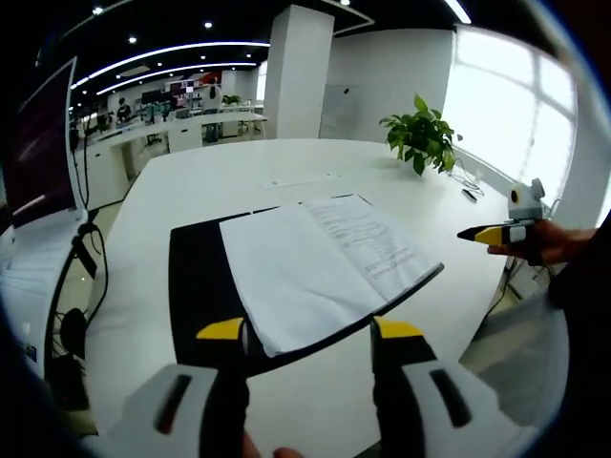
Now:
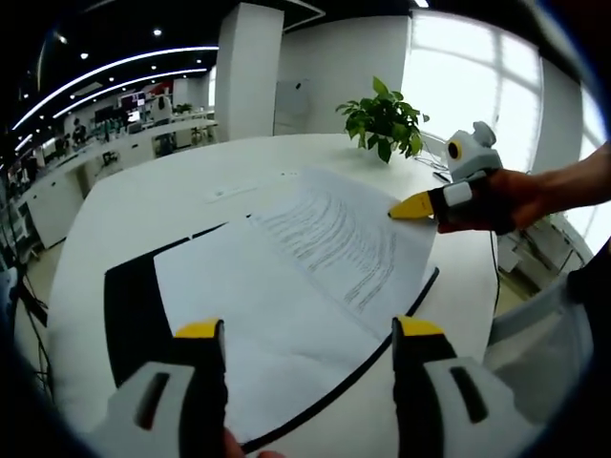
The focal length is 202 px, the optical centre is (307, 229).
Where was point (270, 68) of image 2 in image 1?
[319, 71]
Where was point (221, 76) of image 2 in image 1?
[271, 74]
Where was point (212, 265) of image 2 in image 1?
[270, 234]
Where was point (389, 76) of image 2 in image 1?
[432, 91]
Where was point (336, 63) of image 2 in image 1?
[383, 72]
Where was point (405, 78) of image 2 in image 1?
[448, 92]
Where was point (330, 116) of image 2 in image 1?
[374, 124]
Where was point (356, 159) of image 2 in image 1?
[393, 169]
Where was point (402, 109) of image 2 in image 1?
[439, 127]
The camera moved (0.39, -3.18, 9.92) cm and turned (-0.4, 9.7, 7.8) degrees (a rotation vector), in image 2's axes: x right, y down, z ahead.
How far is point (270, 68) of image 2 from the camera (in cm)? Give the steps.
In image 1: (319, 71)
Lens distortion: too large to triangulate
Depth by eye: about 216.2 cm
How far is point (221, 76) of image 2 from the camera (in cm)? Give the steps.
In image 1: (271, 74)
Lens distortion: too large to triangulate
Depth by eye: about 204.2 cm
